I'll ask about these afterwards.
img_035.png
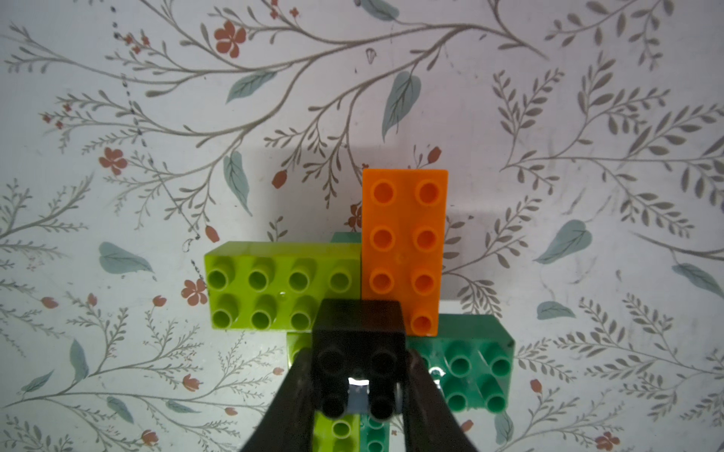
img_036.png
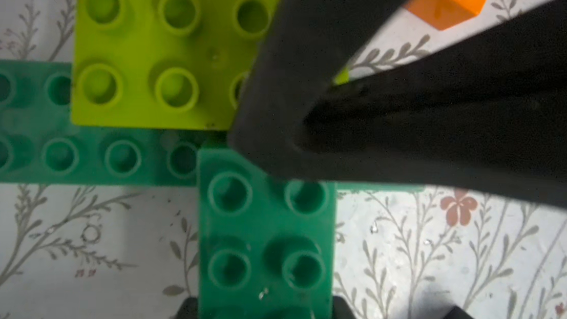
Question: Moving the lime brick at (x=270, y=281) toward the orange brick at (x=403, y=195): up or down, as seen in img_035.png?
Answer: up

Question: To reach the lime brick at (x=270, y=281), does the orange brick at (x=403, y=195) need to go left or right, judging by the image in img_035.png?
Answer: left

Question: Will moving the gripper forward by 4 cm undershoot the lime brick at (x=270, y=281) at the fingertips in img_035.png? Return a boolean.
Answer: false

